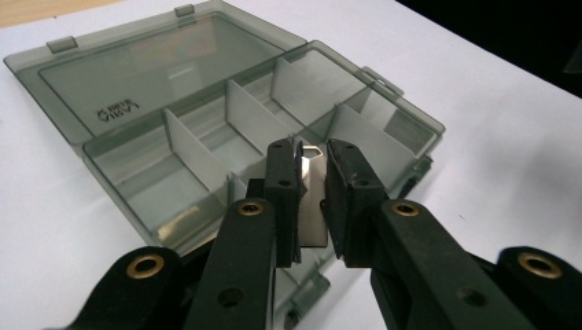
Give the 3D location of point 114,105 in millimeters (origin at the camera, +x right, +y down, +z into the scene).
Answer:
(-122, -42, 205)

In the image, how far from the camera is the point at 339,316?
16.5 cm

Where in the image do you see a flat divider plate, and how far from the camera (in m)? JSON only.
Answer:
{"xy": [312, 206], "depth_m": 0.085}

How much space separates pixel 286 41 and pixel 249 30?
50 millimetres

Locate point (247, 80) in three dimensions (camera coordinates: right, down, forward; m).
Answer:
(-0.033, -0.064, 0.224)

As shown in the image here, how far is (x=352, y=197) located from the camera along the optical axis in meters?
0.06

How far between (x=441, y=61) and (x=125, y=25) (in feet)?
1.12

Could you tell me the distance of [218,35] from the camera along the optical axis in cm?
29.5

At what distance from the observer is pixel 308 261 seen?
0.464 ft

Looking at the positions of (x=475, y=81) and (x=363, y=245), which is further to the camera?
(x=475, y=81)

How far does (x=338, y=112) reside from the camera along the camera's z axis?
214 mm

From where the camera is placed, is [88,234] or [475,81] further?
[475,81]

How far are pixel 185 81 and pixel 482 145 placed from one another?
0.899 feet

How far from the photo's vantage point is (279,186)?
0.07 meters

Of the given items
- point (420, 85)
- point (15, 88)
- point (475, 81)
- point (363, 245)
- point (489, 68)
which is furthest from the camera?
point (489, 68)

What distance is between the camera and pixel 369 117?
257 mm

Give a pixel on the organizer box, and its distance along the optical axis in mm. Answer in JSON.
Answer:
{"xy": [227, 129], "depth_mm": 230}

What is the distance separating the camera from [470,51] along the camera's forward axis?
38.6 centimetres

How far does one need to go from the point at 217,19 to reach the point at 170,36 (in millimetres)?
56
